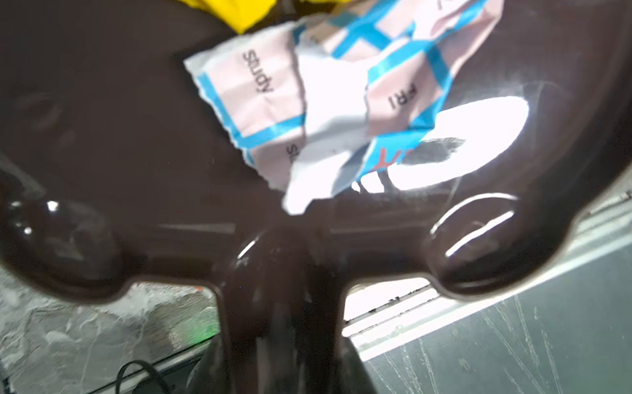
Query: Quick one: depth of the white printed scrap seen at (332,99) in m?
Result: 0.070
Query: Hey, which is nearer the camera, pixel (394,41) or pixel (41,310)?
Result: pixel (394,41)
Query: Quick one: pixel (20,336) or pixel (480,56), which is farther out from the camera?
Result: pixel (20,336)
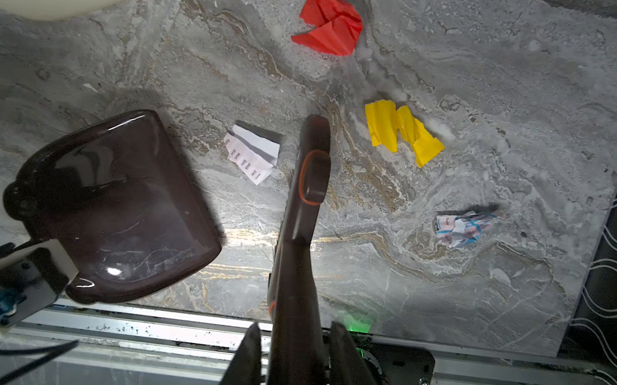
Query: Quick one: depth of the empty dark brown plastic dustpan seen at (118,206) in m?
Result: 0.261
Query: Hey, which is nearer the camera, pixel (504,269) or pixel (330,15)?
Result: pixel (330,15)
Query: Quick one: pixel (355,381) or pixel (136,333), which is farther out from the camera?
Result: pixel (136,333)
